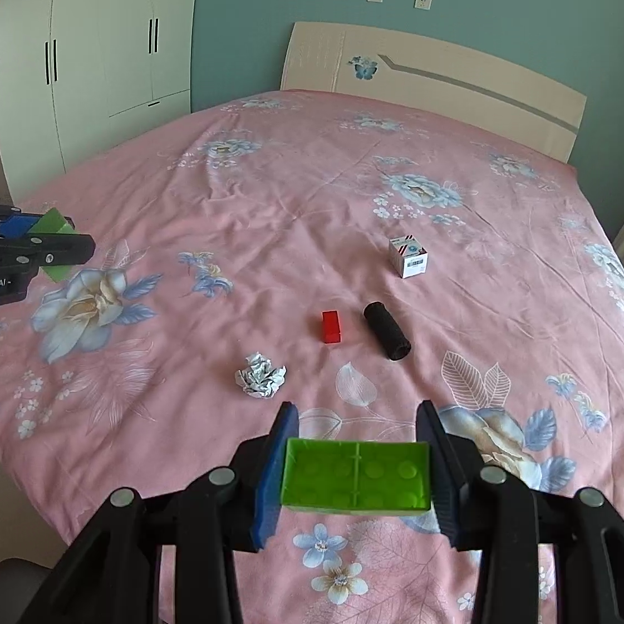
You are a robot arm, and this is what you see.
Distance to the camera of the green toy brick located at (357,475), compared with the small white carton located at (408,255): closer.
For the crumpled paper ball located at (260,375) to get to the black roller located at (386,332), it must be dragged across the image to the right.
Vertical direction in the photo, the small white carton located at (408,255) to the crumpled paper ball located at (260,375): down.
Pushing the black roller located at (386,332) to the green toy brick located at (357,475) moves it, in depth from the camera, closer
For the black roller located at (386,332) versus the green toy brick located at (357,475) in the camera frame, the vertical direction is up.
